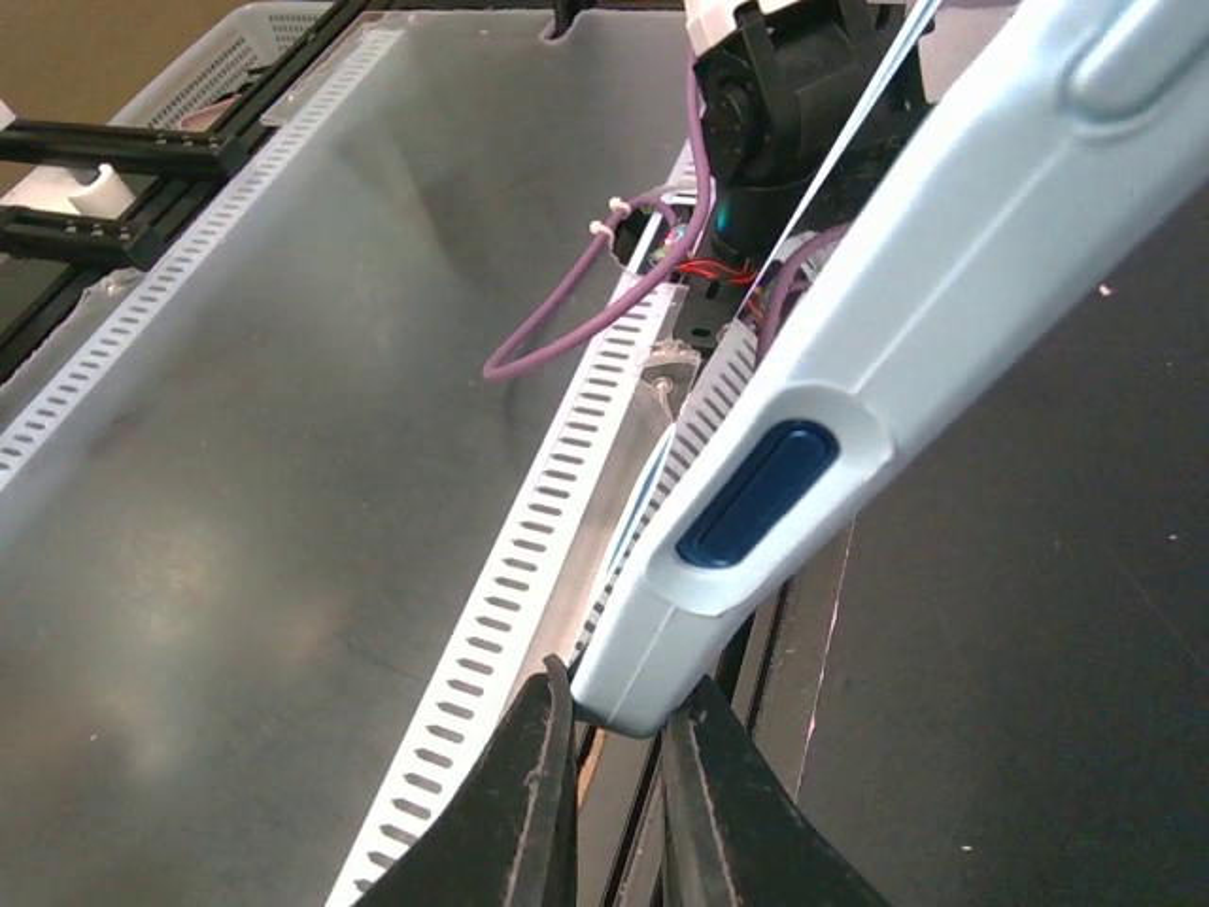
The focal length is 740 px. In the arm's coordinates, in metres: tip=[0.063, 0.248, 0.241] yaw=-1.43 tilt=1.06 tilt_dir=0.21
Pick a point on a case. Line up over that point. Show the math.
Case: at (886, 358)
Spot straight below the gripper: (618, 713)
Error right in the picture: about 0.027 m
Error up in the picture: about 0.010 m
Picture right, in the arm's axes = (cos(yaw), sin(yaw)) = (cos(-1.43), sin(-1.43)) = (0.140, -0.990)
Picture up, in the arm's axes = (-sin(yaw), cos(yaw)) = (0.990, 0.140)
Move = error right * picture right + error up * picture up = 0.027 * (0.140, -0.990) + 0.010 * (0.990, 0.140) = (0.014, -0.025) m
Goal = tip + move = (0.063, 0.248) + (0.014, -0.025) = (0.077, 0.223) m
Distance to move = sqrt(0.014^2 + (-0.025)^2) = 0.029 m
Lined up before the move (within 0.02 m)? 0.029 >= 0.02, so no
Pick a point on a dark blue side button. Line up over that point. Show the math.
Dark blue side button: at (756, 496)
Spot straight below the gripper: (618, 713)
Error right in the picture: about 0.017 m
Error up in the picture: about 0.008 m
Picture right, in the arm's axes = (cos(yaw), sin(yaw)) = (cos(-1.43), sin(-1.43)) = (0.140, -0.990)
Picture up, in the arm's axes = (-sin(yaw), cos(yaw)) = (0.990, 0.140)
Move = error right * picture right + error up * picture up = 0.017 * (0.140, -0.990) + 0.008 * (0.990, 0.140) = (0.010, -0.016) m
Goal = tip + move = (0.063, 0.248) + (0.010, -0.016) = (0.073, 0.232) m
Distance to move = sqrt(0.010^2 + (-0.016)^2) = 0.019 m
Lined up before the move (within 0.02 m)? 0.019 < 0.02, so yes
